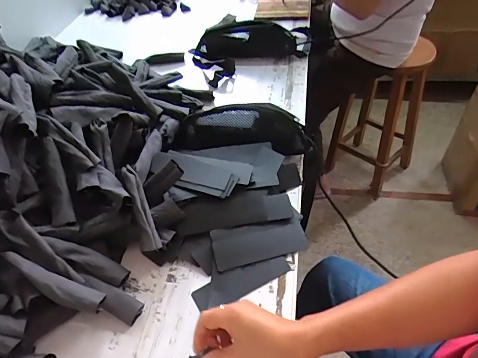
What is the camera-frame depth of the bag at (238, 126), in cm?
73.0
